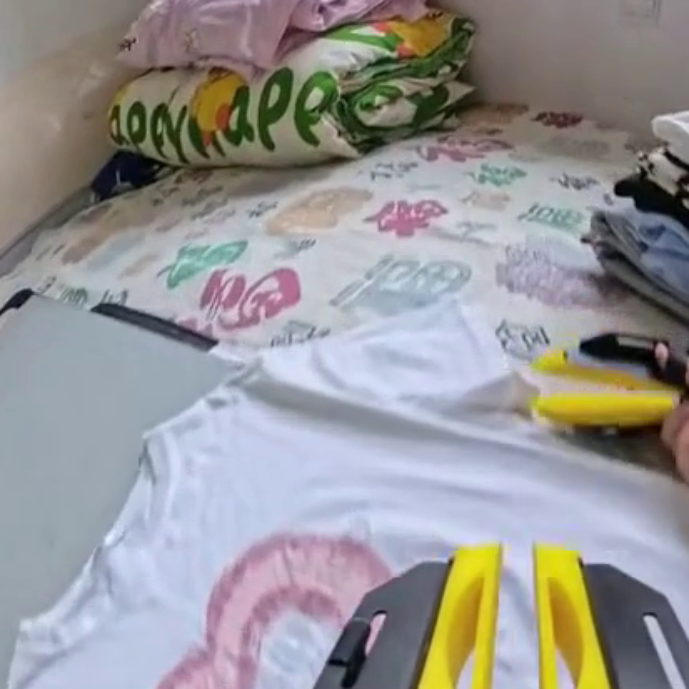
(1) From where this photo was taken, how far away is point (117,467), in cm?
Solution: 66.5cm
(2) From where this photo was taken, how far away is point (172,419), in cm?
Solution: 66.9cm
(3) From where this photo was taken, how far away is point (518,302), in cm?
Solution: 72.4cm
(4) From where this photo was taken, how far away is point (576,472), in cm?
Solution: 42.7cm
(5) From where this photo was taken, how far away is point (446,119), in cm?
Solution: 168.8cm
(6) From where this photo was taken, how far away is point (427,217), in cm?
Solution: 104.0cm
